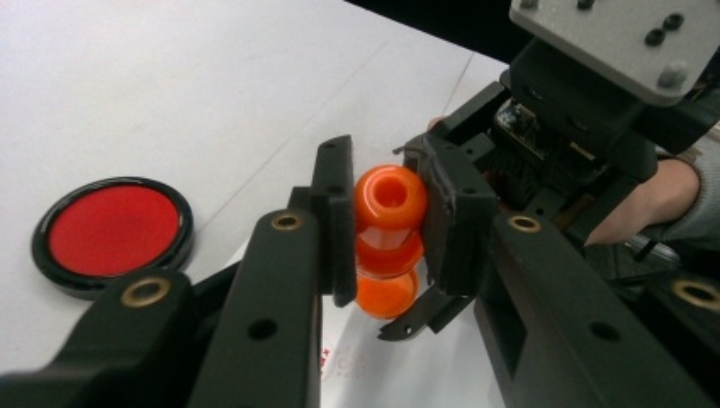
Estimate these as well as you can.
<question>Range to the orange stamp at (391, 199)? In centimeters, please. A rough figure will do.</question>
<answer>10 cm</answer>
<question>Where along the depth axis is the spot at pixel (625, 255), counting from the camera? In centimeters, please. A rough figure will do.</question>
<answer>121 cm</answer>
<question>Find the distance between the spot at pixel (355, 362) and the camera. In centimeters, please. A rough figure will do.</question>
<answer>18 cm</answer>
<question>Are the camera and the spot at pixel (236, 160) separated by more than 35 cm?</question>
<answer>no</answer>
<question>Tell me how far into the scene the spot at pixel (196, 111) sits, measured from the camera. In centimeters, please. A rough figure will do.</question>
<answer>27 cm</answer>
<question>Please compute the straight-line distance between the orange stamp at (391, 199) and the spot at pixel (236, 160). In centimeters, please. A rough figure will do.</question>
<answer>17 cm</answer>
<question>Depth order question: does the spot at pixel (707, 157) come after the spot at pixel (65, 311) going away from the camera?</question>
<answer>yes</answer>
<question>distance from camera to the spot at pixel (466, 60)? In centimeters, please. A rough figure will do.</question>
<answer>42 cm</answer>
